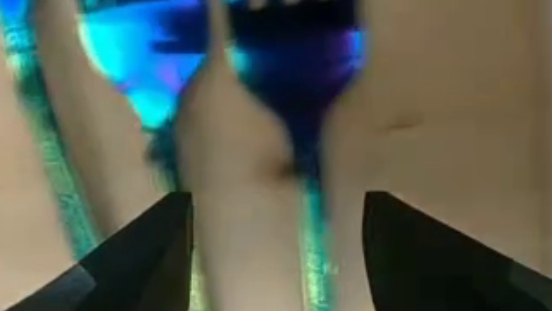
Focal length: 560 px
How far does point <107, 64> lie from the point of view of this shot in cm? Number only. 10.2
I'm checking: point <73, 291> further than 20 cm from the camera? No.
What distance is point <50, 215> from the camera at in cm? Number only. 12.2
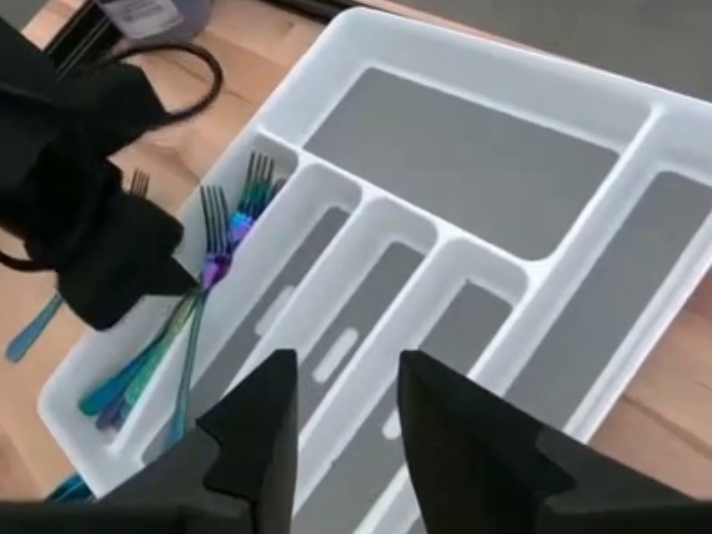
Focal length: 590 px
How far does point <580, 233> lie from the point of view of this shot in cm? Number only. 33.7
I'm checking: point <347, 69> further than 30 cm from the camera? Yes.
What distance is point <676, 153> from the camera at in cm? Number only. 36.2
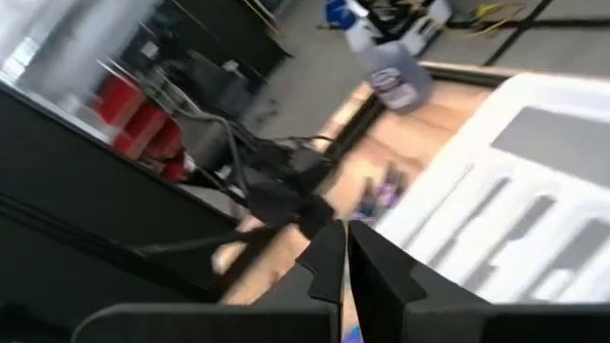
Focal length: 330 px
How far does point <352, 19> lie from the point of view of this shot in cm? Number only. 61.6
I'm checking: point <597, 229> further than 60 cm from the camera? No.
What distance is point <80, 16> from the camera at in cm? Number only. 402.1
